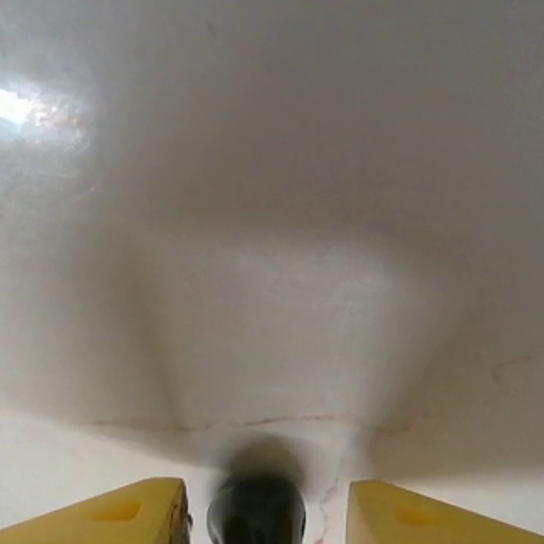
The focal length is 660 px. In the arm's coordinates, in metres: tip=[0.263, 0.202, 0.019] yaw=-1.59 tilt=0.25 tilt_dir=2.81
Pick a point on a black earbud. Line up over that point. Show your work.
Black earbud: pixel (259, 529)
Spot straight below the gripper: (268, 509)
Error right in the image ≈ 0.000 m
Error up in the image ≈ 0.001 m
Image right, in the arm's axes = (cos(yaw), sin(yaw)) = (cos(-1.59), sin(-1.59)) = (-0.019, -1.000)
Image up, in the arm's axes = (-sin(yaw), cos(yaw)) = (1.000, -0.019)
Move = error right × image right + error up × image up = 0.000 × (-0.019, -1.000) + 0.001 × (1.000, -0.019) = (0.001, 0.000) m
Goal = tip + move = (0.263, 0.202) + (0.001, 0.000) = (0.264, 0.202) m
Length of the move = √(0.001² + 0.000²) = 0.001 m
Lined up before the move (within 0.02 m)? 0.001 < 0.02, so yes
